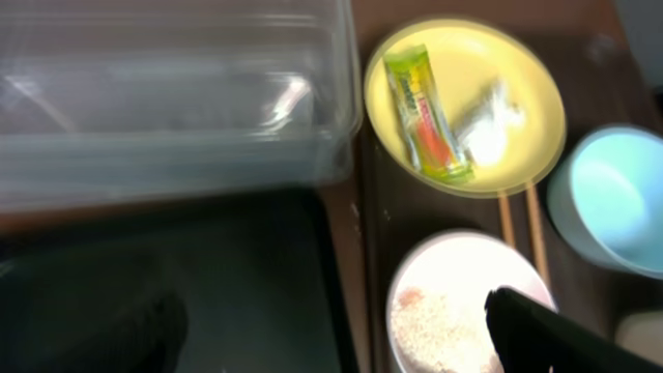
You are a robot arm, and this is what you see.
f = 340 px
Query: To move the blue bowl at (606, 181) to the centre of the picture, should it be slid right or left?
Result: left
Query: Laying a cloth over one half of the frame, left or right, which half leaves the part of the blue bowl at (606, 181) covered?
Result: right
Query: Suppose the rice was the goal and the gripper had been traveling to the left as the camera sees it. Has it overshot or stopped short?
Result: overshot
Query: After spinning the image a full circle, would the yellow plate at (478, 56) lie right or left of centre?
Result: right
